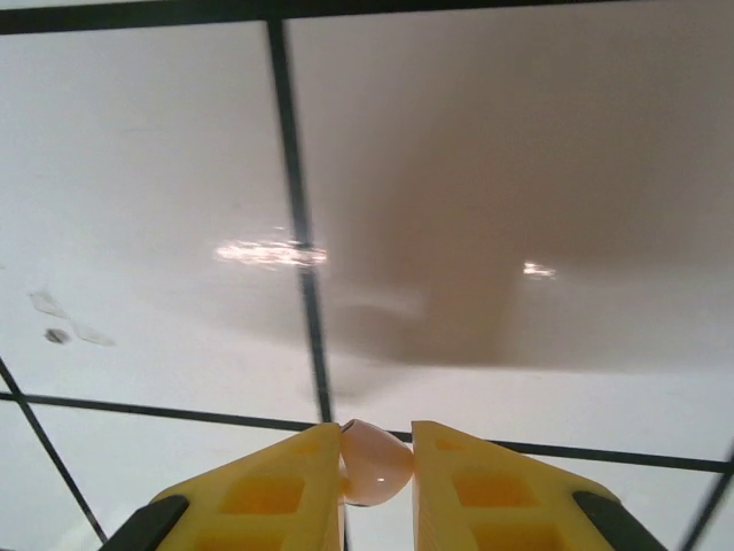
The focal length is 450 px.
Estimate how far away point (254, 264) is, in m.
0.101
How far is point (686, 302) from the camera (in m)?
0.089
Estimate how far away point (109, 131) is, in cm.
9.1
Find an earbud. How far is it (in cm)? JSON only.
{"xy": [379, 462], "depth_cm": 9.1}
